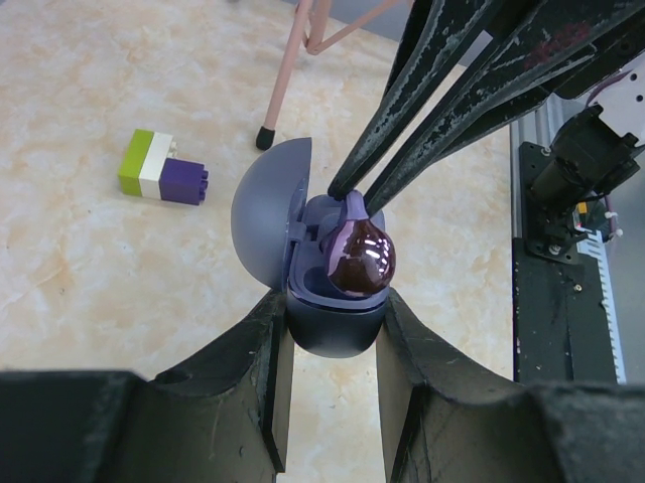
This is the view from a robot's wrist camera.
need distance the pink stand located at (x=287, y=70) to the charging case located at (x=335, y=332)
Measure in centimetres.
~42.8 cm

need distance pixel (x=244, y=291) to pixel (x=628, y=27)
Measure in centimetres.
~37.1 cm

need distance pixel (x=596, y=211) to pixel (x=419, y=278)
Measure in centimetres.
~29.7 cm

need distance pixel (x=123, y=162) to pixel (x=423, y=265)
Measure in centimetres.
~33.3 cm

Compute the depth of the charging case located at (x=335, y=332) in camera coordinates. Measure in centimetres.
~10.9 cm

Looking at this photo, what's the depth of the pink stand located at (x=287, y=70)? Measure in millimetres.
~479 mm

